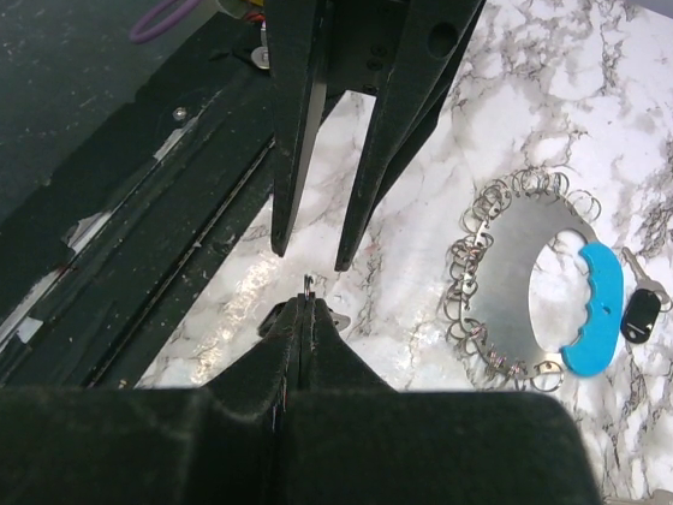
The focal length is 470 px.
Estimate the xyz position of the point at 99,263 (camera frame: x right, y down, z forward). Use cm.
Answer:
(-17.0, 0.8, 33.3)

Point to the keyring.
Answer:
[498, 284]

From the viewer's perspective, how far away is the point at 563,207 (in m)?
0.407

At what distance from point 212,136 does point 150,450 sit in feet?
1.294

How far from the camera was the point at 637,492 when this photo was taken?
307 millimetres

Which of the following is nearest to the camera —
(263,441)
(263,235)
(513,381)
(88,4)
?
(263,441)

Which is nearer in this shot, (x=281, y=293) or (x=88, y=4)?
(x=281, y=293)

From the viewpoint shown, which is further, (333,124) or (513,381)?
(333,124)

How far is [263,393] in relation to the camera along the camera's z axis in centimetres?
7.8

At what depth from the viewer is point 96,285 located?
1.070ft

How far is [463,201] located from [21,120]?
37.2 centimetres

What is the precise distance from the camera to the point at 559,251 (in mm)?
387

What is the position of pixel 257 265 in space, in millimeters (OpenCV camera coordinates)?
(-58, 9, 348)

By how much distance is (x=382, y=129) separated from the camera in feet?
0.477

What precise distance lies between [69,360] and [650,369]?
0.408m

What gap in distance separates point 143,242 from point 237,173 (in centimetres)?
9.3

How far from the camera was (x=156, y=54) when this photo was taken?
43.0 cm

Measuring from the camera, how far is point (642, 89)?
0.495 metres
